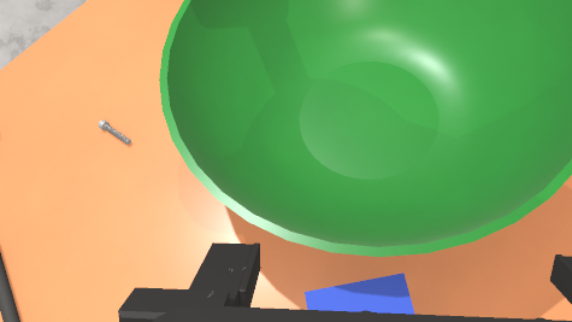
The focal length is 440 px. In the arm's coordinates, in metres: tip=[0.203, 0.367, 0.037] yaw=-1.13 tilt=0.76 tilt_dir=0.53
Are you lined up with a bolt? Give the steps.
Bolt: pixel (113, 132)
Where the gripper would land, going straight down: (392, 290)
Gap right in the image ~ -0.135 m
Gap up in the image ~ 0.073 m
Image right, in the arm's axes = (cos(yaw), sin(yaw)) = (cos(-1.13), sin(-1.13)) = (0.427, -0.904)
Image up, in the arm's axes = (-sin(yaw), cos(yaw)) = (0.904, 0.427)
Move = gap right * image right + gap up * image up = -0.135 * (0.427, -0.904) + 0.073 * (0.904, 0.427) = (0.008, 0.153) m
Goal = tip + move = (0.203, 0.367) + (0.008, 0.153) = (0.211, 0.520) m
Length of the move = sqrt(0.008**2 + 0.153**2) = 0.153 m
Lined up (within 0.02 m)? 0.153 >= 0.02, so no
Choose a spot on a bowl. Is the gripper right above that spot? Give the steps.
Bowl: pixel (383, 89)
Where the gripper would land, going straight down: (392, 290)
Gap right in the image ~ -0.001 m
Gap up in the image ~ 0.096 m
Image right, in the arm's axes = (cos(yaw), sin(yaw)) = (cos(-1.13), sin(-1.13)) = (0.427, -0.904)
Image up, in the arm's axes = (-sin(yaw), cos(yaw)) = (0.904, 0.427)
Move = gap right * image right + gap up * image up = -0.001 * (0.427, -0.904) + 0.096 * (0.904, 0.427) = (0.086, 0.042) m
Goal = tip + move = (0.203, 0.367) + (0.086, 0.042) = (0.289, 0.409) m
Length of the move = sqrt(0.086**2 + 0.042**2) = 0.096 m
Lined up (within 0.02 m)? 0.096 >= 0.02, so no
